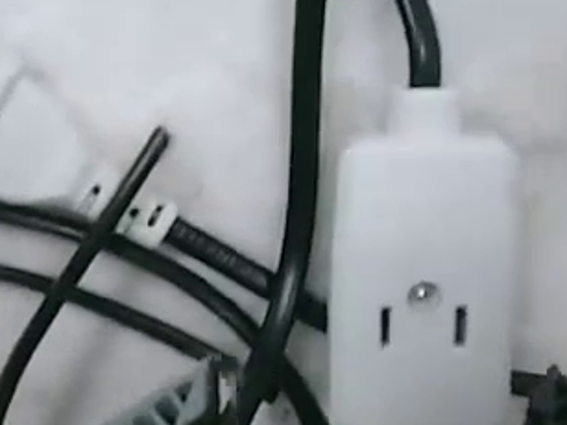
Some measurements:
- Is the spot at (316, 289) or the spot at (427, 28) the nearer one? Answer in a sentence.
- Between the spot at (316, 289) and the spot at (427, 28), the one closer to the camera is the spot at (427, 28).
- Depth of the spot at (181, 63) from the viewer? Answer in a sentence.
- The spot at (181, 63) has a depth from the camera of 14.5 centimeters.
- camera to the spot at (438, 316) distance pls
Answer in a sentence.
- From where the picture was taken, the spot at (438, 316) is about 13.9 centimeters away.
